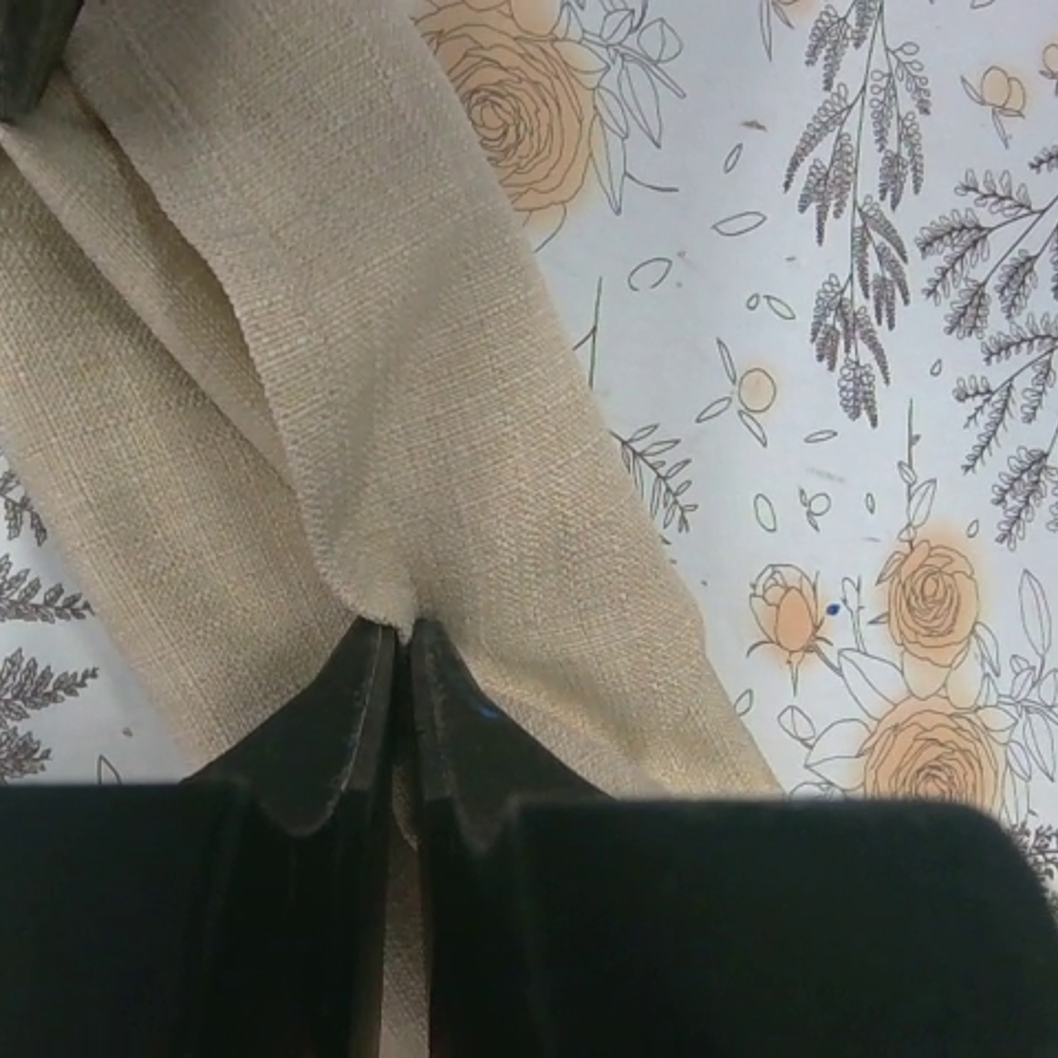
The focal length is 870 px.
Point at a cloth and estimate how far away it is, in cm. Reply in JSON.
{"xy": [234, 298], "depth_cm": 13.0}
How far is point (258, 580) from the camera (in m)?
0.141
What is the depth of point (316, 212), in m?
0.134
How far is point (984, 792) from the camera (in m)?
0.196
